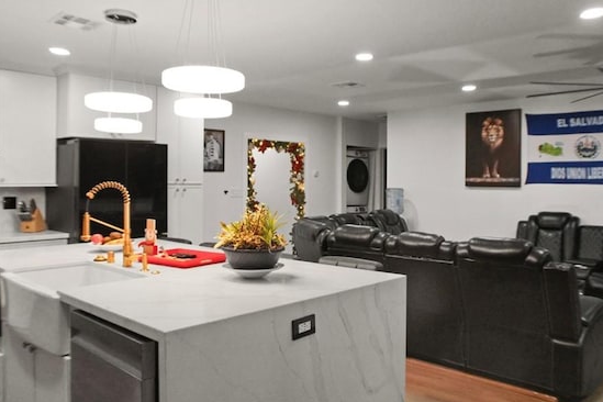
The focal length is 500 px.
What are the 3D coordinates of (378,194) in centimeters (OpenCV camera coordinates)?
(158, -12, 1023)

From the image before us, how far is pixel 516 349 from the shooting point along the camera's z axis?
3.29 metres

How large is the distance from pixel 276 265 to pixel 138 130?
238 cm

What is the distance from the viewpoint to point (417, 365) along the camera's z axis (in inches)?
150

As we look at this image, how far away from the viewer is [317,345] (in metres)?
1.92

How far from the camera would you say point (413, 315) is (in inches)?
150

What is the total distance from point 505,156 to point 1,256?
638cm

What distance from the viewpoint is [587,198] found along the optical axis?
6.47 m

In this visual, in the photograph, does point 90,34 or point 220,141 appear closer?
point 90,34

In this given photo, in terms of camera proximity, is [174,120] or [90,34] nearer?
[90,34]

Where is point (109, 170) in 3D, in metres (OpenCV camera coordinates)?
(-2.07, -0.33, 5.46)

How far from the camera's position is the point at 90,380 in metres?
1.82

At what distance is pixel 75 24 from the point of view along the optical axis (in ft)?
12.7

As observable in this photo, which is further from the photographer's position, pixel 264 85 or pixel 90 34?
pixel 264 85

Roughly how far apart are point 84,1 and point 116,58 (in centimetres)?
151

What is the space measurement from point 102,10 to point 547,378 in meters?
3.91

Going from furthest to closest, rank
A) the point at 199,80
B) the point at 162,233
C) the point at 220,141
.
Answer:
the point at 220,141 → the point at 162,233 → the point at 199,80

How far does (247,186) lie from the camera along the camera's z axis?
795 centimetres

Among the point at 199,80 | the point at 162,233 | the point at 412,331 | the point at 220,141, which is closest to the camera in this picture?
the point at 199,80

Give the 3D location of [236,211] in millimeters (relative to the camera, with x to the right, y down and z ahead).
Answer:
(-1005, 164, 7805)

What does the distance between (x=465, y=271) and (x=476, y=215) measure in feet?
14.4

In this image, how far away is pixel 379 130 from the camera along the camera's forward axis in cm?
1014

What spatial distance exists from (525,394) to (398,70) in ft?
11.4
